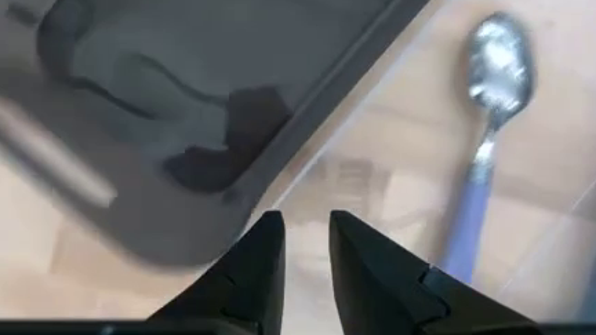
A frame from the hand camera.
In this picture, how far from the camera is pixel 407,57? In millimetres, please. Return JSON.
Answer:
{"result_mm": 221}
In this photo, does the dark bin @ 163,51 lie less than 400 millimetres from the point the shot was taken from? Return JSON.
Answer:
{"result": true}
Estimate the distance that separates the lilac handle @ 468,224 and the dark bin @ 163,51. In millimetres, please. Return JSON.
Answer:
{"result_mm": 172}
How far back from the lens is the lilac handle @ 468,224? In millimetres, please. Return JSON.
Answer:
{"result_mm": 227}
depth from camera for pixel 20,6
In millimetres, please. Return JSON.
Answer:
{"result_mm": 198}
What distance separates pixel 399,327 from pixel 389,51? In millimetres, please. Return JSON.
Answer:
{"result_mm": 175}
